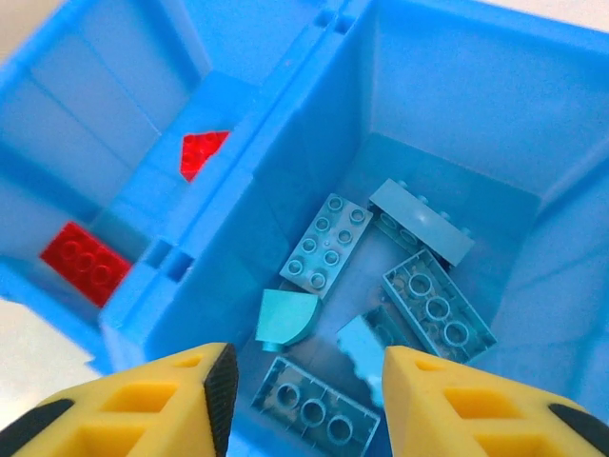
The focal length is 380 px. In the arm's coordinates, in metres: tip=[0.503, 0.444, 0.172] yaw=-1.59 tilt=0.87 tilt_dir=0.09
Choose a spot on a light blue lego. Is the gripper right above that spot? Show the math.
Light blue lego: pixel (337, 426)
Spot straight below the gripper: (335, 375)
Gap right in the picture ≈ 0.001 m
Gap up in the picture ≈ -0.025 m
Picture right, in the arm's axes = (cos(yaw), sin(yaw)) = (cos(-1.59), sin(-1.59)) = (-0.019, -1.000)
Picture up, in the arm's axes = (-sin(yaw), cos(yaw)) = (1.000, -0.019)
Move = gap right × picture right + gap up × picture up = 0.001 × (-0.019, -1.000) + (-0.025) × (1.000, -0.019) = (-0.025, -0.001) m
Goal = tip + move = (0.503, 0.444) + (-0.025, -0.001) = (0.478, 0.443) m
Distance to move = √((-0.025)² + (-0.001)²) = 0.025 m
Lined up (within 0.02 m)? 0.025 ≥ 0.02, so no
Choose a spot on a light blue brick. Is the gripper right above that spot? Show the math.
Light blue brick: pixel (449, 327)
Spot straight below the gripper: (335, 375)
Gap right in the picture ≈ 0.065 m
Gap up in the picture ≈ 0.024 m
Picture right, in the arm's axes = (cos(yaw), sin(yaw)) = (cos(-1.59), sin(-1.59)) = (-0.019, -1.000)
Picture up, in the arm's axes = (-sin(yaw), cos(yaw)) = (1.000, -0.019)
Move = gap right × picture right + gap up × picture up = 0.065 × (-0.019, -1.000) + 0.024 × (1.000, -0.019) = (0.023, -0.065) m
Goal = tip + move = (0.503, 0.444) + (0.023, -0.065) = (0.526, 0.379) m
Distance to move = √(0.023² + (-0.065)²) = 0.069 m
Lined up (within 0.02 m)? 0.069 ≥ 0.02, so no
